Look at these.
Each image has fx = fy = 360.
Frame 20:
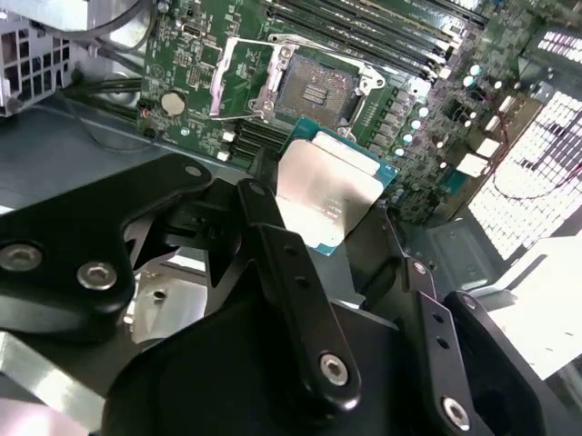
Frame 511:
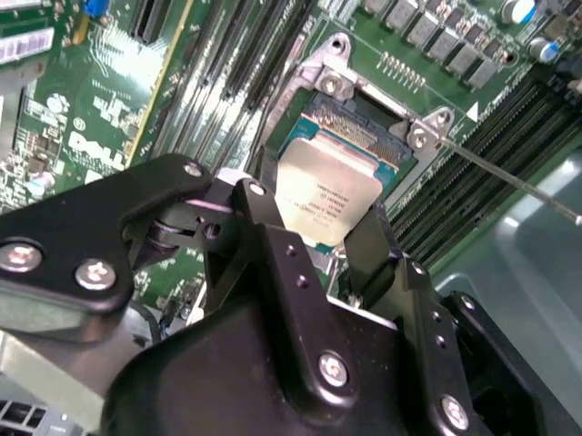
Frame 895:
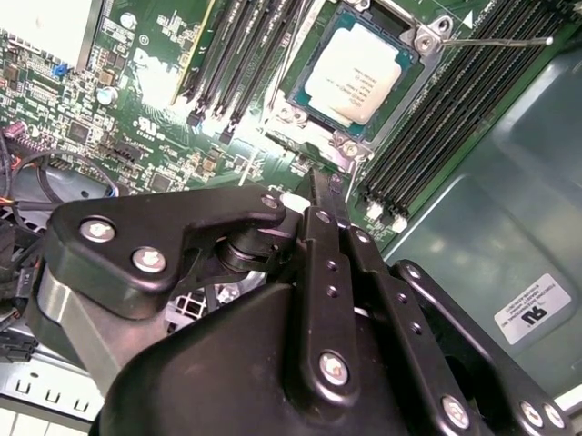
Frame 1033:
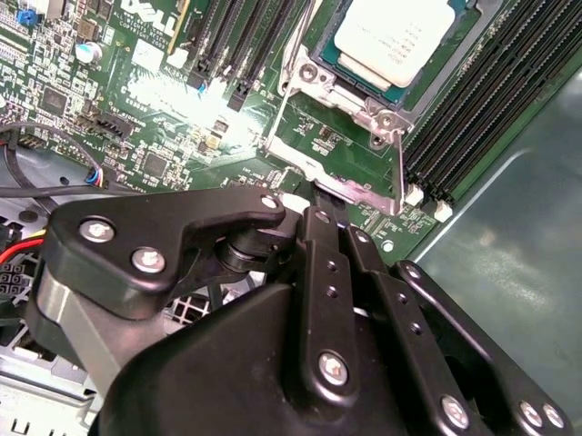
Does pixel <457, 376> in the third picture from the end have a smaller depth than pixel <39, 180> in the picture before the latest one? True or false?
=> true
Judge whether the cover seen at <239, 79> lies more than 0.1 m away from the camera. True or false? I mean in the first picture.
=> true
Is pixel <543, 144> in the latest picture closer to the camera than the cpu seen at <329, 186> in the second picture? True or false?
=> false
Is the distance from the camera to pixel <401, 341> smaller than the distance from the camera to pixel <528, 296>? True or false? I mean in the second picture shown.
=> true
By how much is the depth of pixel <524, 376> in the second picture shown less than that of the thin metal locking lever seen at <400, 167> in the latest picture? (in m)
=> 0.099
